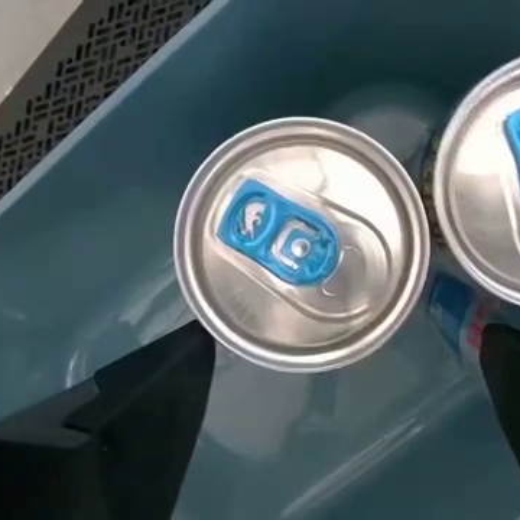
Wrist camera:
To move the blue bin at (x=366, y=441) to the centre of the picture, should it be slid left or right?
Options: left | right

left

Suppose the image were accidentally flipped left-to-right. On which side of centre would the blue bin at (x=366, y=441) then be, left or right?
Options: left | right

left

